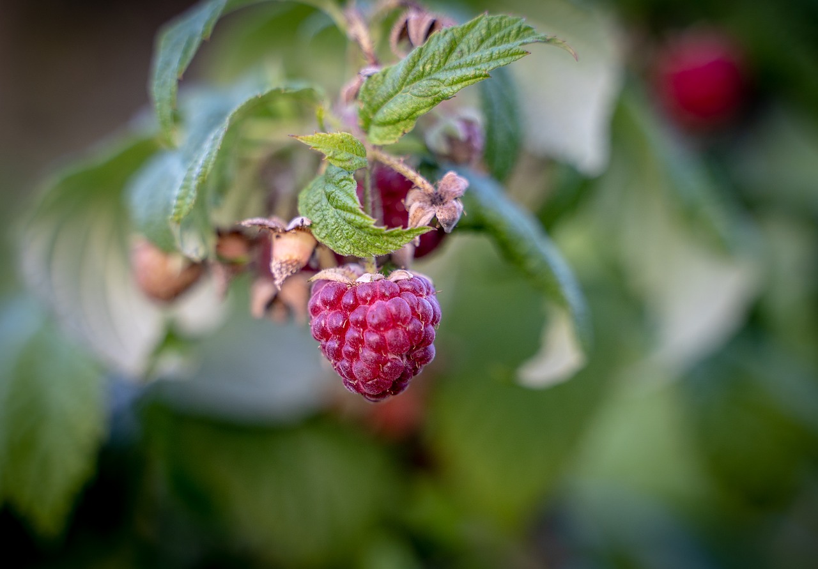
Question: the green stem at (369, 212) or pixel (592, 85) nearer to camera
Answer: the green stem at (369, 212)

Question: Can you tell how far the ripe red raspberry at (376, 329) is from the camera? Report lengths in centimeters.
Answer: around 14.7 centimeters

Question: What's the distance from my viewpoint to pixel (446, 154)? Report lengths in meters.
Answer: around 0.169 meters

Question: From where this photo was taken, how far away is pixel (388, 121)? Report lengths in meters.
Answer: around 0.153 meters

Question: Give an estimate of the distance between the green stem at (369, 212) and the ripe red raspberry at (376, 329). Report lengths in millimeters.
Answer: around 17 millimeters

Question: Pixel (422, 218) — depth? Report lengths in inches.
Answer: around 5.9 inches

